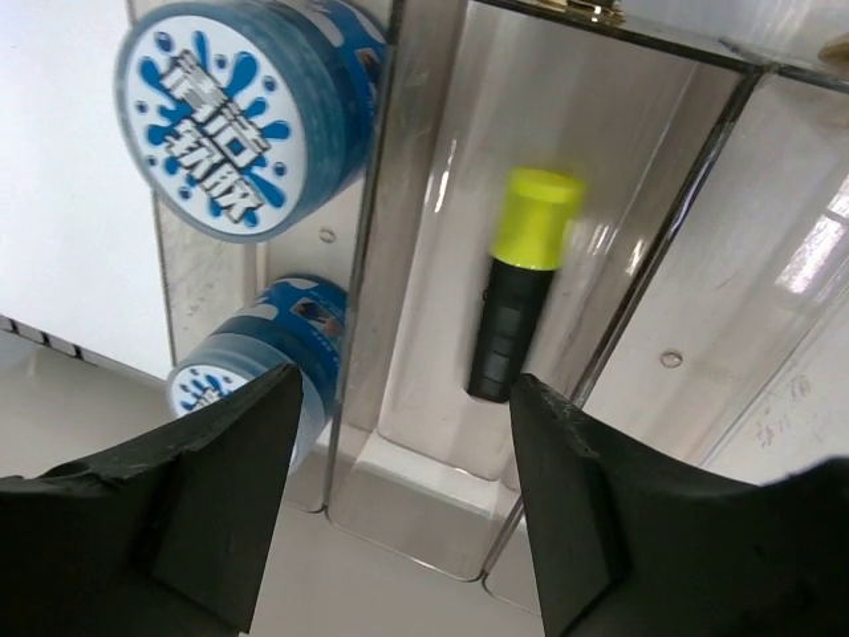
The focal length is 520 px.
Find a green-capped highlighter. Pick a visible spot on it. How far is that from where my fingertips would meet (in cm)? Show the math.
Where the fingertips would meet: at (403, 381), depth: about 14.9 cm
Green-capped highlighter: at (544, 199), depth: about 17.8 cm
Forward = object depth - fingertip depth = 17.8 - 14.9 = 2.9 cm
Right of the fingertips: about 4.7 cm
Down from the fingertips: about -5.9 cm
Distance = sqrt(forward^2 + right^2 + down^2) = sqrt(2.9^2 + 4.7^2 + (-5.9)^2) = 8.1 cm
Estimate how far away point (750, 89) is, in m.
0.107
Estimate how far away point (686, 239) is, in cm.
18.6
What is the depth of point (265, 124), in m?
0.135
